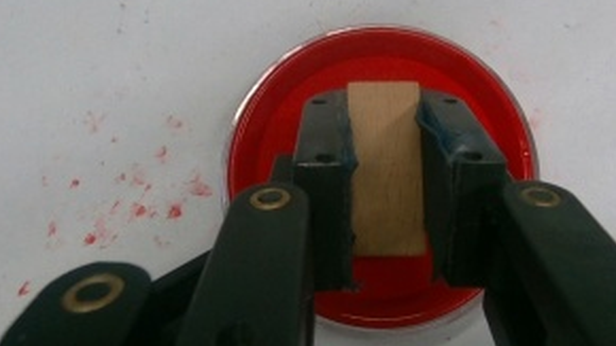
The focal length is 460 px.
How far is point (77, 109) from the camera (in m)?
0.13
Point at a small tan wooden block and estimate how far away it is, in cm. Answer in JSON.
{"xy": [385, 213], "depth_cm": 9.9}
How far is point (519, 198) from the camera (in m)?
0.08
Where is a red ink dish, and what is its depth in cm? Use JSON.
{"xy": [374, 54], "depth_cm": 12.2}
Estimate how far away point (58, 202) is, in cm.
12.9
